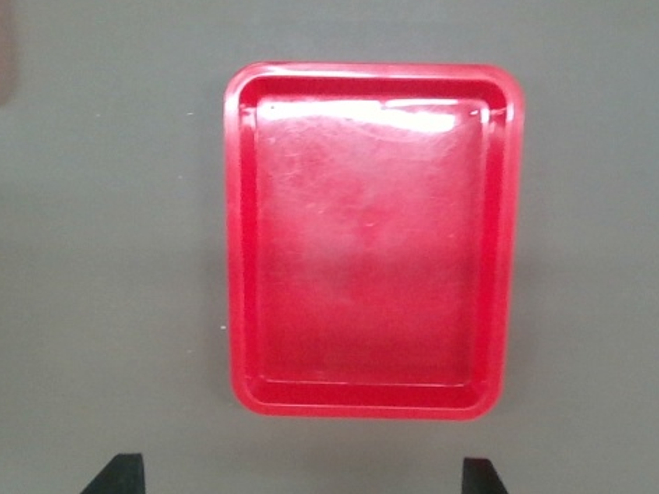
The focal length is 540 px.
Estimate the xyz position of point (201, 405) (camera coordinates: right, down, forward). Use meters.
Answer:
(-0.135, 0.168, 0.566)

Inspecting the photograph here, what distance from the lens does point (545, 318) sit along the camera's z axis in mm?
533

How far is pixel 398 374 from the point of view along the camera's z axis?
0.546 m

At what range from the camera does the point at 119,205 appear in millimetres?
539

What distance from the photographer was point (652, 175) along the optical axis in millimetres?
507

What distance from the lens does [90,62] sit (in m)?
0.520

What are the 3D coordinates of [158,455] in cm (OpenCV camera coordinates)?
(-18.5, 22.6, 57.8)

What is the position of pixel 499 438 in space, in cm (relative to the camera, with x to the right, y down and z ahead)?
(17.9, 20.2, 55.4)

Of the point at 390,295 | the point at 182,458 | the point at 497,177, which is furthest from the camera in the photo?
the point at 182,458

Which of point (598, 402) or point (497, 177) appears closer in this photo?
point (497, 177)

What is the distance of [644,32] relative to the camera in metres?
0.489

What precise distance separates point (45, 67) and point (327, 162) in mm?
281

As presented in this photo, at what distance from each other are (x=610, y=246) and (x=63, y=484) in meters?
0.632

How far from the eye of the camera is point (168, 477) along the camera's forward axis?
58.1 centimetres

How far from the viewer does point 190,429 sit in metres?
0.571

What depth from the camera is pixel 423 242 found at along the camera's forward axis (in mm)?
526

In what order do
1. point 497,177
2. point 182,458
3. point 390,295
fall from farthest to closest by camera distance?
point 182,458
point 390,295
point 497,177

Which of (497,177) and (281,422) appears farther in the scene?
(281,422)

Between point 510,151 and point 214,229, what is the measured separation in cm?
28.9

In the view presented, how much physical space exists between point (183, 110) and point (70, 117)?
4.34 inches

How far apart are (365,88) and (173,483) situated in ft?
1.507

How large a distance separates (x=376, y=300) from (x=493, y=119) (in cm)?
20.4

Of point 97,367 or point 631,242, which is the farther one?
point 97,367
